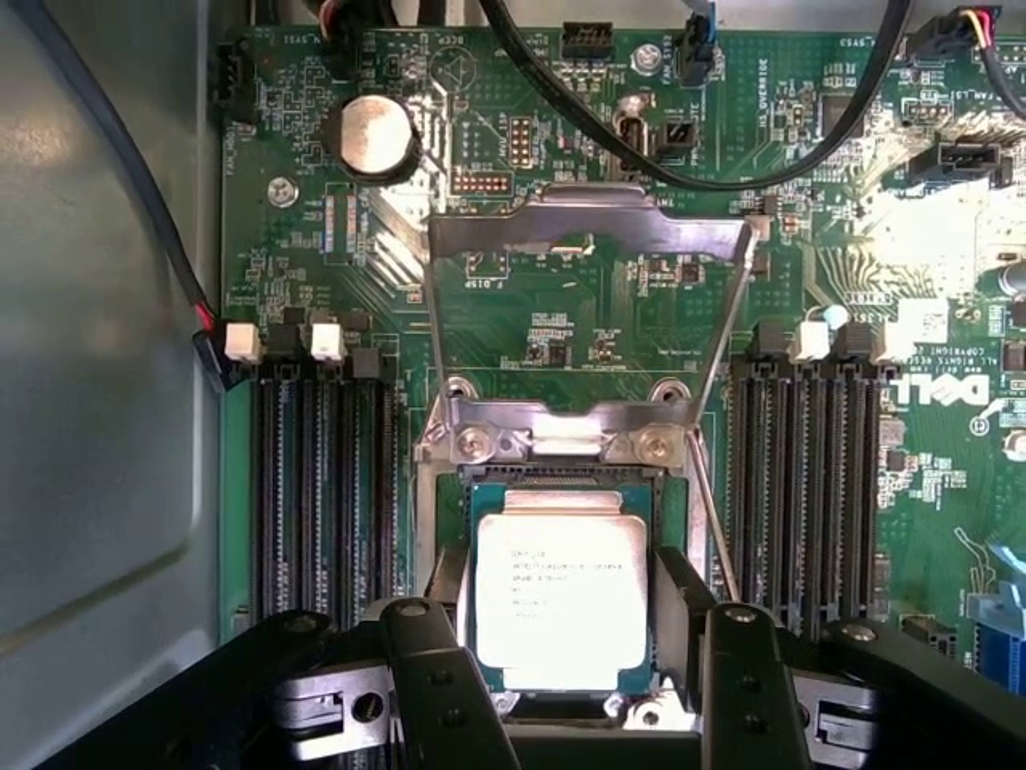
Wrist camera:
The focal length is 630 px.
If a pointer moved straight across the picture from left to right, would it pass the round coin battery at [372, 135] before the cpu?
a) no
b) yes
b

To set a block down between the cpu and the round coin battery at [372, 135] in the image, which side of the cpu should it go on, right or left?
a) left
b) right
a

If you rotated this photo by 180 degrees, would the round coin battery at [372, 135] be the lower of the two, compared with the cpu?
a) no
b) yes
b

